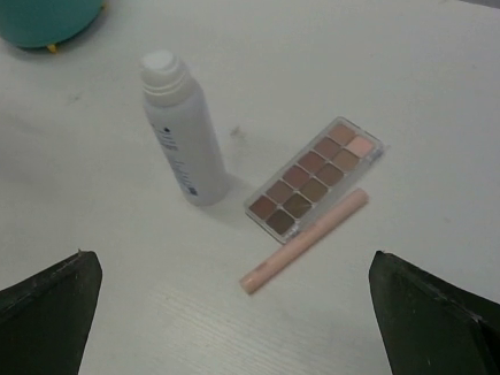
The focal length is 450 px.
Prompt: From the TCP, which is closer: the pinkish-brown palette or the white bottle?
Response: The white bottle.

